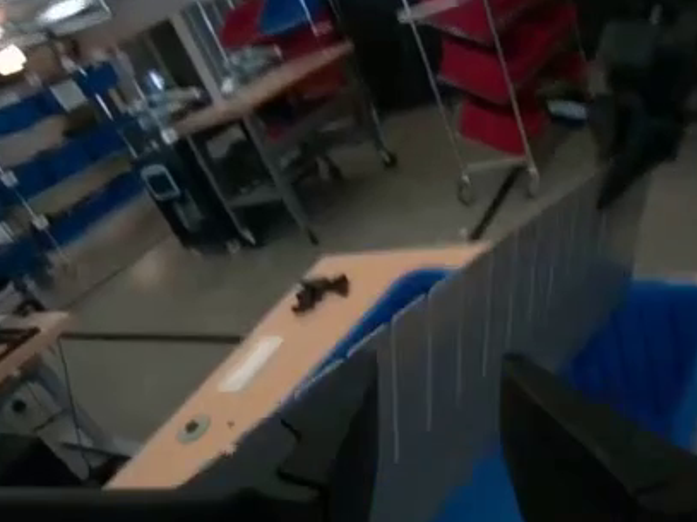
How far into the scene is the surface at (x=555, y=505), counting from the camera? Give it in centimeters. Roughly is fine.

~8cm.

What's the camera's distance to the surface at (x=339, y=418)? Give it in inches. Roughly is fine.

~3in.

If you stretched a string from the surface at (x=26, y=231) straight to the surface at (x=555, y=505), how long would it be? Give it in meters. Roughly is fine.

~5.39m.

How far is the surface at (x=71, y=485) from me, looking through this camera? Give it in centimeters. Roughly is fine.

~187cm.

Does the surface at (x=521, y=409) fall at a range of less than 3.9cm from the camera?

No.

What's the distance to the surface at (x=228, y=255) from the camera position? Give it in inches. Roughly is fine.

~160in.

